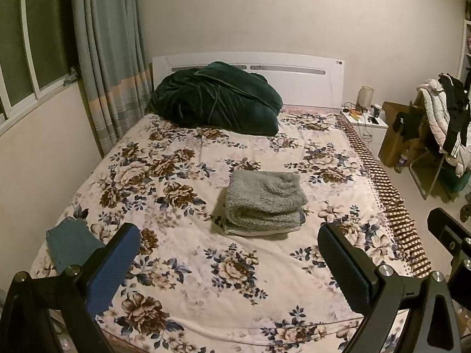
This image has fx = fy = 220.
[request] Where in the image do you see the small teal cloth, and how far from the camera (in metres)?
[reply] [72, 244], 0.51 m
[request] At which pixel can you see a floral bed, and how far away, in metres?
[reply] [190, 291], 0.49 m
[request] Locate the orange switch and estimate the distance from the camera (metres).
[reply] orange switch not found
